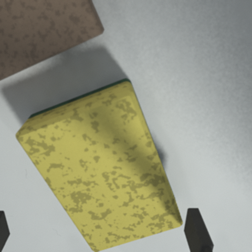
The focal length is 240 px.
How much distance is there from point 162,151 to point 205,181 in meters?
0.041

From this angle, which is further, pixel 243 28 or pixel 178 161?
pixel 178 161

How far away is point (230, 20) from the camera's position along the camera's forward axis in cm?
12.1

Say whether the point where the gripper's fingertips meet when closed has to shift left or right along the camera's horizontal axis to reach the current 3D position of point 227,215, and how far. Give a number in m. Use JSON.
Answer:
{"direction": "right", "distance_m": 0.095}

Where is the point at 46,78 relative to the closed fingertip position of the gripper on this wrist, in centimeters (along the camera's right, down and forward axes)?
(-2.7, -8.2, -1.0)

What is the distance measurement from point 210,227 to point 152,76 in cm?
13.1

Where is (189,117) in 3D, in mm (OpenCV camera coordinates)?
(39, -5, 144)

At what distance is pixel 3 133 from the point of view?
0.143 metres

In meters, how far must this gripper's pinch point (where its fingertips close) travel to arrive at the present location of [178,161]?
0.063

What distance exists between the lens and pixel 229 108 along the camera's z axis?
14.2cm

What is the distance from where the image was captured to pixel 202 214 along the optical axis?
18.0 centimetres

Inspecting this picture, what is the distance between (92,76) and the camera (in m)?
0.130

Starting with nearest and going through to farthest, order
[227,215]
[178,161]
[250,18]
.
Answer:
[250,18]
[178,161]
[227,215]

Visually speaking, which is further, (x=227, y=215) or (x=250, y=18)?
(x=227, y=215)

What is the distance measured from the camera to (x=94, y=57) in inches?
4.96

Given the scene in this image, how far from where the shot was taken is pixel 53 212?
172 mm

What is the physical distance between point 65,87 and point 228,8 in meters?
0.094

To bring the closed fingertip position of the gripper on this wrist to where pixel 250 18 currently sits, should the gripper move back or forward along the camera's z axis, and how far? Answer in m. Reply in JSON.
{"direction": "back", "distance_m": 0.019}

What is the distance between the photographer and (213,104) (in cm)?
14.1

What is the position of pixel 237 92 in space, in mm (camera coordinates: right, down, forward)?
(66, -20, 138)

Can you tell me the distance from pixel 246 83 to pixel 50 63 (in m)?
0.111

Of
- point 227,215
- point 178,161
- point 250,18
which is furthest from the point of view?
point 227,215

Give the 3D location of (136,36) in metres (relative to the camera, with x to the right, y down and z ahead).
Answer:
(0.005, -0.047, 0.122)

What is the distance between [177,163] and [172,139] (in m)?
0.018

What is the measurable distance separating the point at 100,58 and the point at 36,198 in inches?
4.23

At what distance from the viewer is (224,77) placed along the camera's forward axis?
134 millimetres
